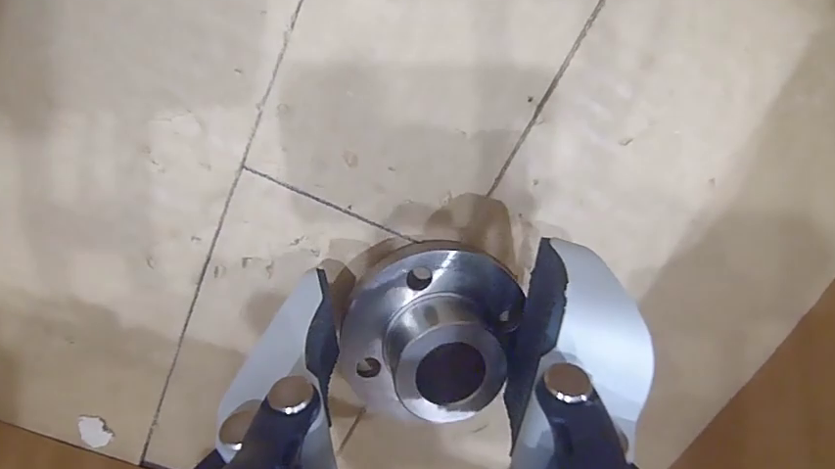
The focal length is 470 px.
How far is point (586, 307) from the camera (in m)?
0.098
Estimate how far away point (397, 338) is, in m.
0.114
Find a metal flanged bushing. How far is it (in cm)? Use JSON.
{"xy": [425, 325], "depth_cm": 11.2}
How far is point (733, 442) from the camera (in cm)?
15.1
